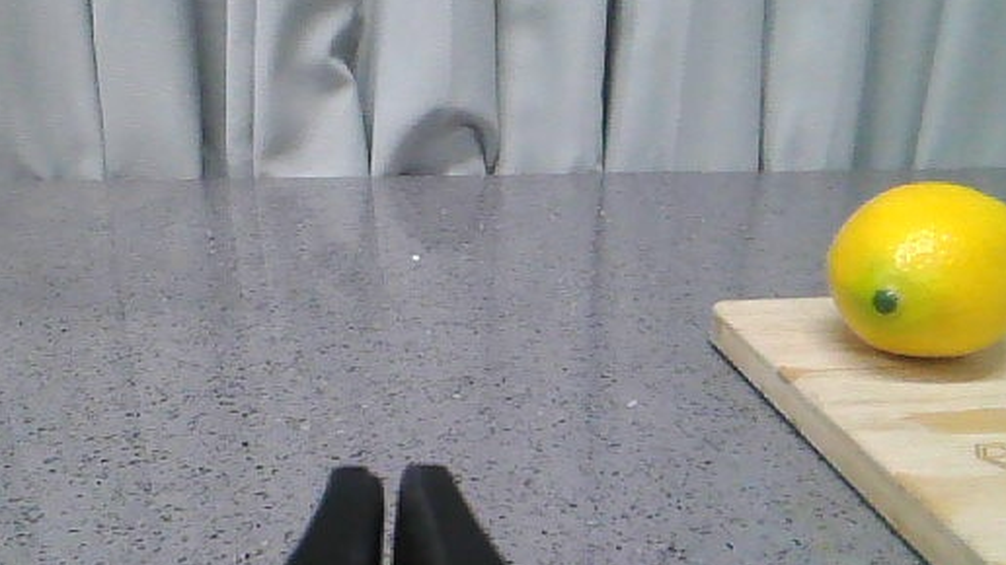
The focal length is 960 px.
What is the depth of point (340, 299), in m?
0.49
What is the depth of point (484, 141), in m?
0.74
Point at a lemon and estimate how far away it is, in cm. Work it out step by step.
Position in the image: (921, 262)
Opposite edges: (920, 184), (920, 355)
Span in pixels = 355 - 184 = 171 px
Real span ≈ 6.3 cm
Depth = focal length · real span / span in pixels = 960 · 6.3 / 171 = 35.4 cm
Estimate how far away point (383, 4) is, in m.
0.71
